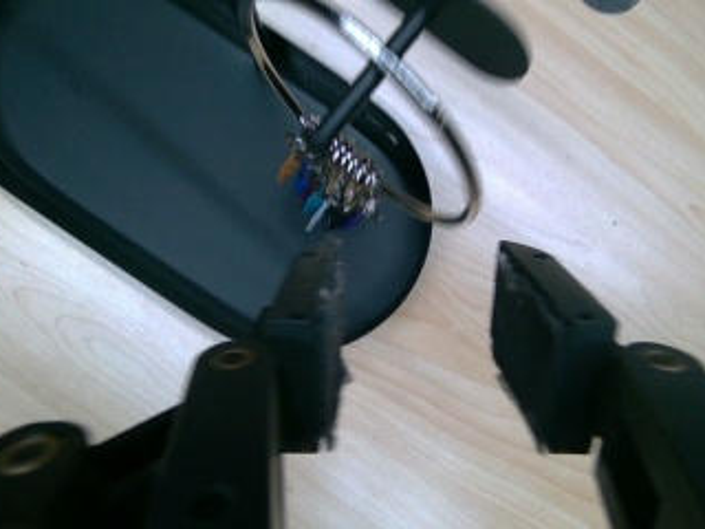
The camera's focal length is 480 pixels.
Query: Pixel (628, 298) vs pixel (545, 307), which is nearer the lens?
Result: Of the two, pixel (628, 298) and pixel (545, 307), the one nearest the camera is pixel (545, 307).
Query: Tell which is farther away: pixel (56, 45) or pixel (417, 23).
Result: Of the pair pixel (56, 45) and pixel (417, 23), the one farther out is pixel (56, 45).
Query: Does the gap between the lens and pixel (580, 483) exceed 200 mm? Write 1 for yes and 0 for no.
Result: 1
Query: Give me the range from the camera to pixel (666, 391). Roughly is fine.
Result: The z-distance from the camera to pixel (666, 391) is 60 mm.
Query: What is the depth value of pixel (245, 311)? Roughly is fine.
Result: Pixel (245, 311) has a depth from the camera of 294 mm.
